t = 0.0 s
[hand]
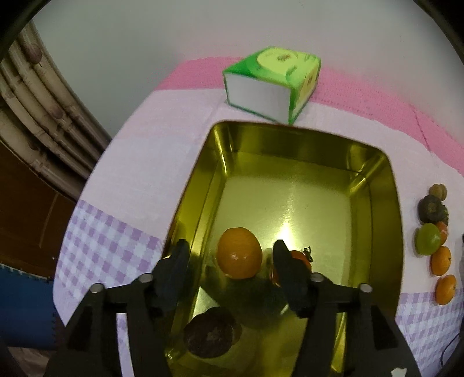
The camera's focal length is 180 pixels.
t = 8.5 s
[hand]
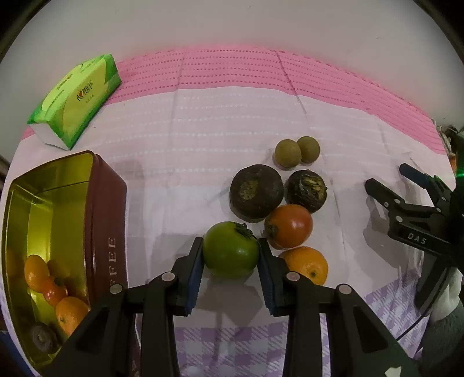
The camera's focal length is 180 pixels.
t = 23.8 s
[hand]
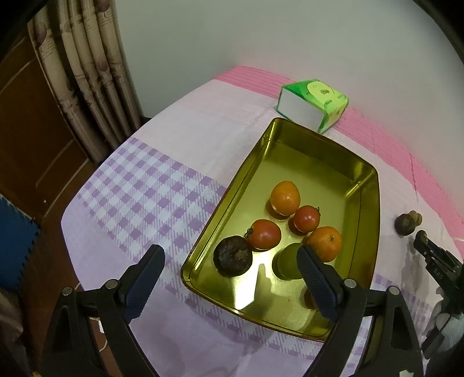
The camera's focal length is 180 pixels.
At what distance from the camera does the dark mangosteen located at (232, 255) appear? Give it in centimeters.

about 15.9 cm

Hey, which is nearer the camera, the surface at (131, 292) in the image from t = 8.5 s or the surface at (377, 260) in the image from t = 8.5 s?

the surface at (131, 292) in the image from t = 8.5 s

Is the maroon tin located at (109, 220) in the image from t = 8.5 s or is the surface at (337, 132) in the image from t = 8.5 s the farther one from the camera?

the surface at (337, 132) in the image from t = 8.5 s

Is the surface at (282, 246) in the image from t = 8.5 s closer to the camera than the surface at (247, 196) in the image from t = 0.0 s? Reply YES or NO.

YES

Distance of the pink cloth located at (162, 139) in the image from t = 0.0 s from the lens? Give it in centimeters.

about 22.7 cm

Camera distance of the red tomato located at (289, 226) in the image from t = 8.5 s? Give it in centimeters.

about 11.3 cm

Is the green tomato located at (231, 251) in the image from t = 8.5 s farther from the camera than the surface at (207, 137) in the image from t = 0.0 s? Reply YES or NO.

NO

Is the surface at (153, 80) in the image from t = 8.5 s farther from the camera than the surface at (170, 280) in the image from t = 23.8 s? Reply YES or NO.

YES

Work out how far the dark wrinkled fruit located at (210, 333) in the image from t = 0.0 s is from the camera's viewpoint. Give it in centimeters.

about 10.4 cm

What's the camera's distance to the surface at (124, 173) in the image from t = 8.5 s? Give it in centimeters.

about 14.8 cm

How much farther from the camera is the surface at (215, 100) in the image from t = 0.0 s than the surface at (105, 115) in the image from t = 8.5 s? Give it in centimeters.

7.4 cm

